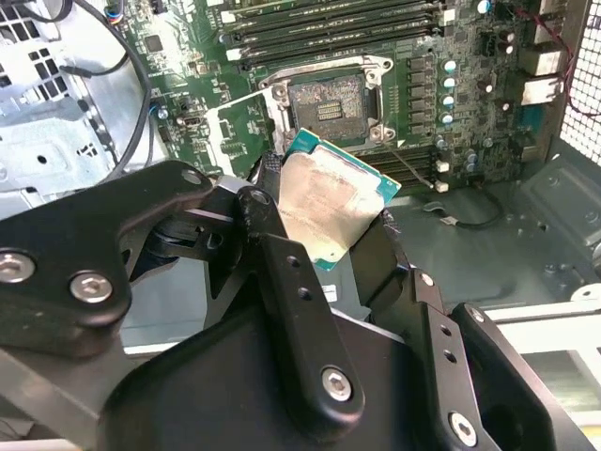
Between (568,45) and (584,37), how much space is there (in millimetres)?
13

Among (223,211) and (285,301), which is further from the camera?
(223,211)

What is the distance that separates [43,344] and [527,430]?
98 mm

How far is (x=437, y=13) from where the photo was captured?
24.9cm

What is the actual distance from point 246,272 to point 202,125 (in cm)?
24.6

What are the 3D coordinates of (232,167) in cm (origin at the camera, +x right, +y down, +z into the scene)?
(-5.9, -5.0, 33.1)

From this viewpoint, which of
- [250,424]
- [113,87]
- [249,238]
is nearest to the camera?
[250,424]

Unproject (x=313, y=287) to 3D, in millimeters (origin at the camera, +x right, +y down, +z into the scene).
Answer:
(3, 14, 82)

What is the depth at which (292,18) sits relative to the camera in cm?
25.9

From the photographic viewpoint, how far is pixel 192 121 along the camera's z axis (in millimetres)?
294

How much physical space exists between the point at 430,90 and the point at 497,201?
0.11 metres

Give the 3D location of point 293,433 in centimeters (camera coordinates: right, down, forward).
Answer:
(-0.1, 3.3, 5.8)

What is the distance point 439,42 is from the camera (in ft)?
0.88

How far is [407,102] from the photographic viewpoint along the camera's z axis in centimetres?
29.5

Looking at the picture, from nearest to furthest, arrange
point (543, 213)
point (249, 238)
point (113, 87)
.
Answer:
point (249, 238) → point (543, 213) → point (113, 87)

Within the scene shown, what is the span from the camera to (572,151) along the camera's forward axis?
25.8 centimetres

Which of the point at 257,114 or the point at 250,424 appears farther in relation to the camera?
the point at 257,114

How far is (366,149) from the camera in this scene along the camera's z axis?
31.8 centimetres

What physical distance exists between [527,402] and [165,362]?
3.21 inches

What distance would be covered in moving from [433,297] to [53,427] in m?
0.10

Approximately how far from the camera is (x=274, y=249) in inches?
3.45

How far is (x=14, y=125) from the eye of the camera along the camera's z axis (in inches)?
8.93

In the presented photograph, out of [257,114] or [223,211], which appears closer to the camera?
[223,211]
